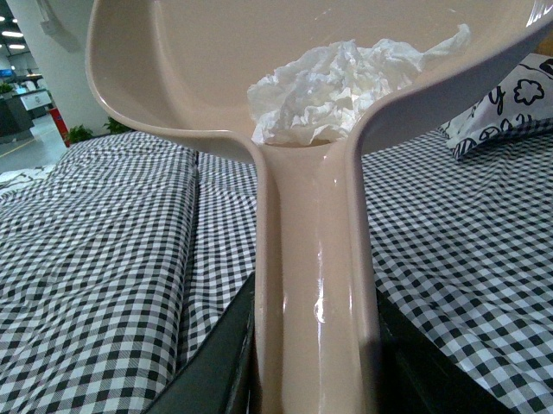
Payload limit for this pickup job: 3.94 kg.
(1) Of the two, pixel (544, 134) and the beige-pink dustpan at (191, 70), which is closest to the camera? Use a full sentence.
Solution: Between pixel (544, 134) and the beige-pink dustpan at (191, 70), the one that comes first in depth is the beige-pink dustpan at (191, 70).
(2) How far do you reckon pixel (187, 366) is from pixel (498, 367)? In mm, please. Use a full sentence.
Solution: A string stretched from pixel (187, 366) to pixel (498, 367) would measure 387 millimetres.
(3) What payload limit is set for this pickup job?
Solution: The payload limit is 3.94 kg.
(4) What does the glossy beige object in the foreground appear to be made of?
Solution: Smooth plastic
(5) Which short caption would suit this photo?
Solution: Crumpled white tissue in a beige scoop over a checkered bedspread.
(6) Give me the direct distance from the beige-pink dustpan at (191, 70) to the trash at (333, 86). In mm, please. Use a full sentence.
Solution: The Euclidean distance from the beige-pink dustpan at (191, 70) to the trash at (333, 86) measures 106 millimetres.
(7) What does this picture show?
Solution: A glossy beige-pink scoop-like object holding a crumpled white piece of paper or tissue is seen close up above a black-and-white checkered cloth, with a patterned pillow and part of a room behind it.
